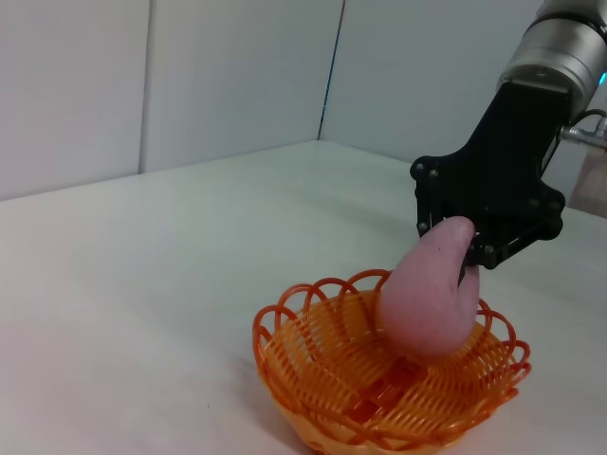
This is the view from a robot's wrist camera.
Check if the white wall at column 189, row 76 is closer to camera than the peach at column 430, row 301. no
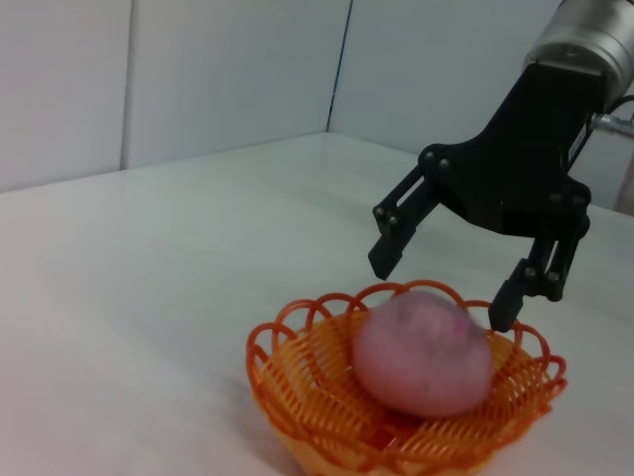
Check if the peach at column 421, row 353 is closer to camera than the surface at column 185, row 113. yes
